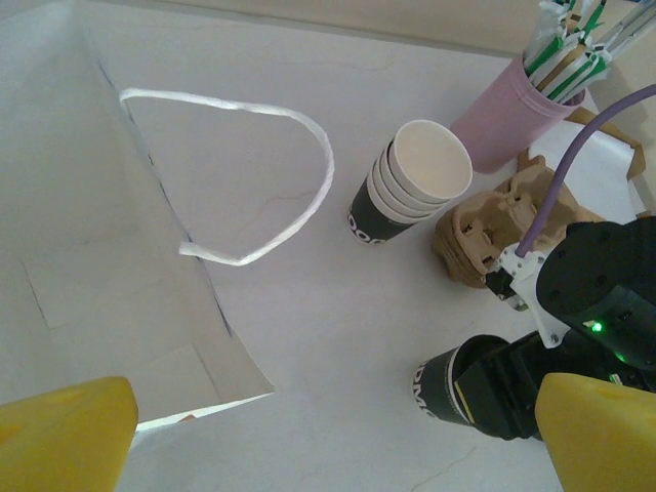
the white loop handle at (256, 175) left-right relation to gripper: left
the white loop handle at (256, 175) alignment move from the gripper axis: left 94 millimetres / down 67 millimetres
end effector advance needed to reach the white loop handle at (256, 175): 418 millimetres
